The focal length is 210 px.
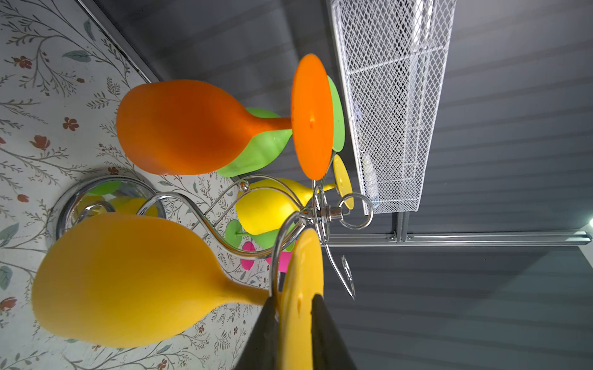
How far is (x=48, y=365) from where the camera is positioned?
245 millimetres

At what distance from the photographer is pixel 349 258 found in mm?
849

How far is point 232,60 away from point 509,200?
747 millimetres

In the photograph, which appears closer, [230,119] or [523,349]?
[230,119]

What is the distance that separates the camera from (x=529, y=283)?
2.079ft

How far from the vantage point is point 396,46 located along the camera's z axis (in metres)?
0.223

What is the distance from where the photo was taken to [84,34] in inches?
12.11

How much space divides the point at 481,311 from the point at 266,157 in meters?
0.786

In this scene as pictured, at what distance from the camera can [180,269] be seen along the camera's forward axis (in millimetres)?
123

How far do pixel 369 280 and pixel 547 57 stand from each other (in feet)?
2.258

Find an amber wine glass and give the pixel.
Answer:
[120,278]

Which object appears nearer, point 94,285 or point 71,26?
point 94,285

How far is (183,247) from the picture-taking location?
130 mm

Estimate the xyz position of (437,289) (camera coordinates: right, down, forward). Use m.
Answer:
(0.456, 0.315, 0.697)

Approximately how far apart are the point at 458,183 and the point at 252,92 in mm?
542

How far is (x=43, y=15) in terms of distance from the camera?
0.268m

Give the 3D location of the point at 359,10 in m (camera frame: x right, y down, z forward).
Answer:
(0.060, -0.157, 0.207)

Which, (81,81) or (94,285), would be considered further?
(81,81)
